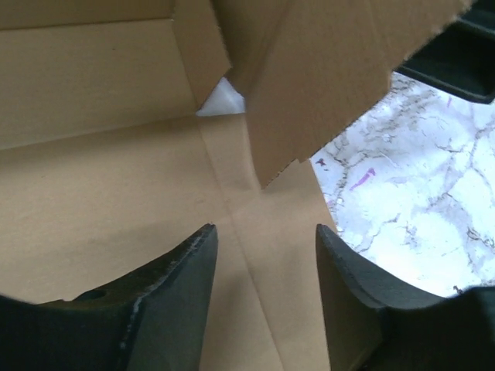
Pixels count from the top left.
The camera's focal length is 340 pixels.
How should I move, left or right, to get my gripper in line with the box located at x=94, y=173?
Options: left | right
left
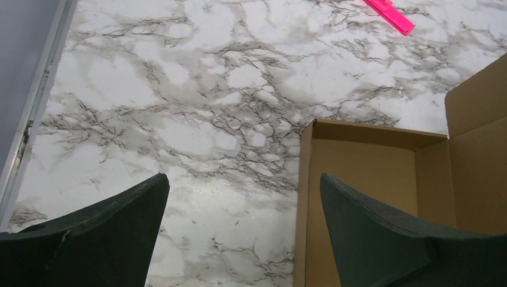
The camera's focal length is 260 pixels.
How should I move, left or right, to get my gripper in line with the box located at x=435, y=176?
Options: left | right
right
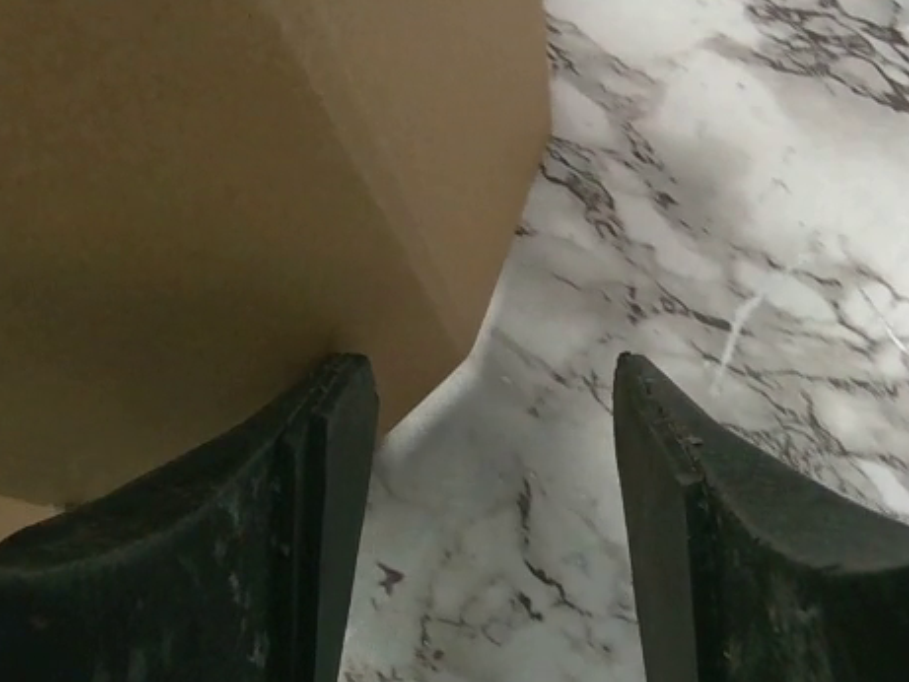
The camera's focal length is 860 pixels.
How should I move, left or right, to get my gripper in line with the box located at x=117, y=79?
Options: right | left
left
